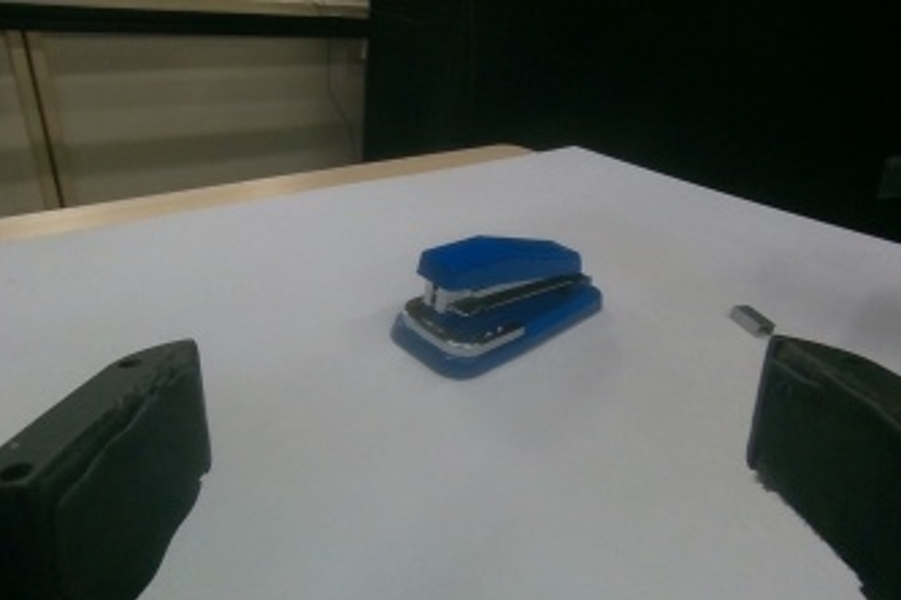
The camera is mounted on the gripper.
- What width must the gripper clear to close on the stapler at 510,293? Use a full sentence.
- Side to side, the width of the stapler at 510,293 is about 6.5 cm.
